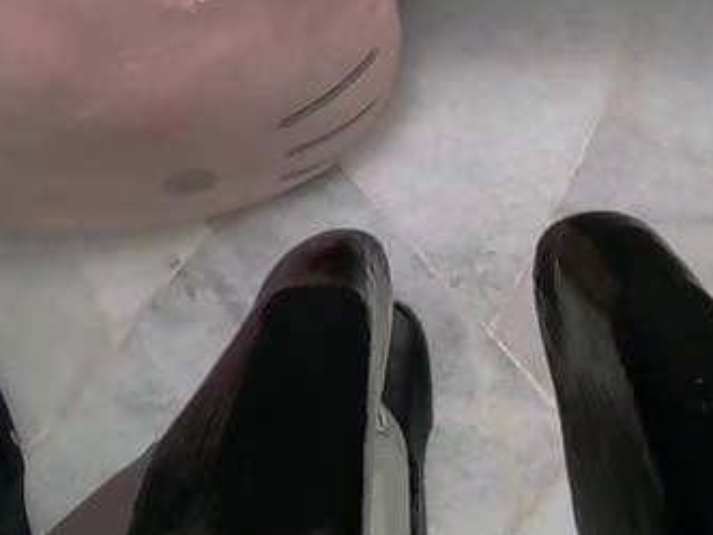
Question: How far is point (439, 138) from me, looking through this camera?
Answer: 63.8cm

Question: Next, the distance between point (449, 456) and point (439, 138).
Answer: 23.1cm

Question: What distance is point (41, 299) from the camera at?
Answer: 67.4cm

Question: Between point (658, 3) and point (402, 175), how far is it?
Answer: 22.9cm

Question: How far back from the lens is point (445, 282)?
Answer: 64.0cm

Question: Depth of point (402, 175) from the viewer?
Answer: 64.1cm

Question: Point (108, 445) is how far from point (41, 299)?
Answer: 12.1cm

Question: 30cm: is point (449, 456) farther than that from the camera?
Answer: yes

